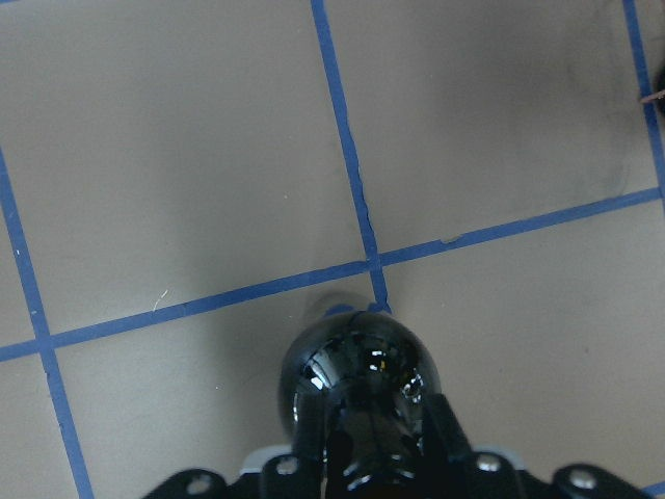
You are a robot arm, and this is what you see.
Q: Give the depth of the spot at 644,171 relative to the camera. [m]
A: 0.384 meters
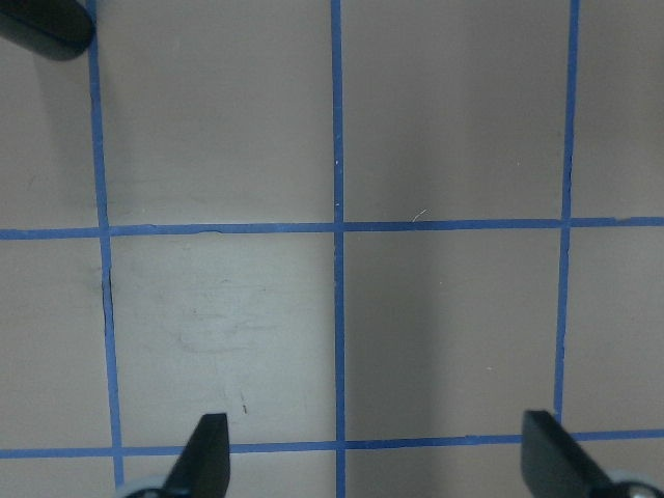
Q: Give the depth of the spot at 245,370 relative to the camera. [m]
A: 0.513 meters
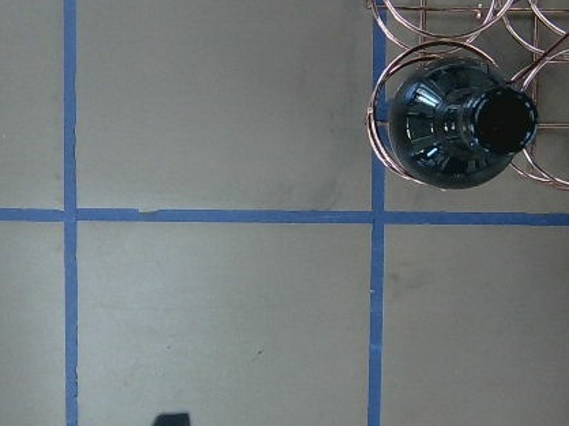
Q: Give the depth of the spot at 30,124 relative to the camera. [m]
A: 0.515 meters
